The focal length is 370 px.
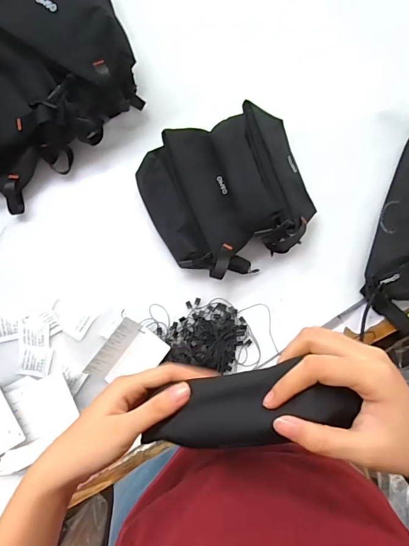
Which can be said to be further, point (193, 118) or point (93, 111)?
point (193, 118)

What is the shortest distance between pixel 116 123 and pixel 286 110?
29.2 centimetres

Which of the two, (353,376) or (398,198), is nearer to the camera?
(353,376)

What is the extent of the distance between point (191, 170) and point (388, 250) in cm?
30.6

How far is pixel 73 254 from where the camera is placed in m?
0.55

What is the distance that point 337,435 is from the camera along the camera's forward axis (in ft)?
0.76

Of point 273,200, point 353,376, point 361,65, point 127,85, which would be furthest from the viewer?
point 361,65

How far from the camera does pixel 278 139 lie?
53.8 cm

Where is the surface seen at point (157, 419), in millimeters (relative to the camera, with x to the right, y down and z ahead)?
(-37, 113, 287)

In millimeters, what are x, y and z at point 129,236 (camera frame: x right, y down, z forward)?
(-111, -54, 550)

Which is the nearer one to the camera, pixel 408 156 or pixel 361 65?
pixel 408 156

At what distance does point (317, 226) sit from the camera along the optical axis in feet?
1.91

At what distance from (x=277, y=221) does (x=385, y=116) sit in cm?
31.1

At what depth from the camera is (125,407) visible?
0.996ft

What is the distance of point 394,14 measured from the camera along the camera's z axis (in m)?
0.67

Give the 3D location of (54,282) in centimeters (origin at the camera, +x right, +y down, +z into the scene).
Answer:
(-21.6, 1.4, 53.3)

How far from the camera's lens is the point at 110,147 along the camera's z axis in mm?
570

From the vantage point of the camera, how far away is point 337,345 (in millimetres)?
261

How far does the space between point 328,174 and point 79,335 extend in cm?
46.5

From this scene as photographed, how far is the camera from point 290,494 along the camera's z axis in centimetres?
28.9

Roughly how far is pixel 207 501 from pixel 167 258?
0.32 metres

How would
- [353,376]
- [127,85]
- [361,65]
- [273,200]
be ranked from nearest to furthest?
[353,376]
[273,200]
[127,85]
[361,65]

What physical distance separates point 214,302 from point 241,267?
6.4 cm
